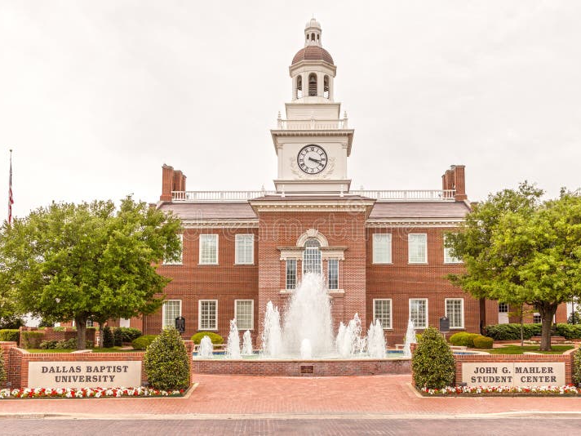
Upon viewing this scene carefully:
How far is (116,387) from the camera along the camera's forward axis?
62.9 feet

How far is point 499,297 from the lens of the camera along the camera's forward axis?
104ft

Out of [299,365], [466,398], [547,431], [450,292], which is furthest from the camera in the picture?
[450,292]

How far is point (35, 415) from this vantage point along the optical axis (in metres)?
16.0

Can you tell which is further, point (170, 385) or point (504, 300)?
point (504, 300)

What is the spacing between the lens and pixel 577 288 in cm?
2831

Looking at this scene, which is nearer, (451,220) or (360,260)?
(360,260)

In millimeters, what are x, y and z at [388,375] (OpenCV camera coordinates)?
(3576, 5760, 23506)

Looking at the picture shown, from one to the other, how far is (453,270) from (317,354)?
16.1 meters

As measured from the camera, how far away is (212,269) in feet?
137

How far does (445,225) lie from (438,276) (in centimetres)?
328

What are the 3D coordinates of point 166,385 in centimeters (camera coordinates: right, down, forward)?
(-361, 487, 1877)

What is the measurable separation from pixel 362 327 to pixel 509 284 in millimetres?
8070

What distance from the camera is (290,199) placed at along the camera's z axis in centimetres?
3470

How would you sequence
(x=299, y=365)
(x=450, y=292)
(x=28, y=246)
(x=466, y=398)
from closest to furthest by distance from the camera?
(x=466, y=398)
(x=299, y=365)
(x=28, y=246)
(x=450, y=292)

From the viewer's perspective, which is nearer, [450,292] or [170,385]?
[170,385]

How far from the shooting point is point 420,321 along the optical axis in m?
40.8

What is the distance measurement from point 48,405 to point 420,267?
1107 inches

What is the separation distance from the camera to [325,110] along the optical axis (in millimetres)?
38808

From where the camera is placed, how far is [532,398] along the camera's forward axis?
61.3 feet

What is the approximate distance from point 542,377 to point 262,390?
8.58 metres

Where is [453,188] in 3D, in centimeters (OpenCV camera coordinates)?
(1184, -216, 4650)

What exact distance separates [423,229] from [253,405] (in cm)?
2612
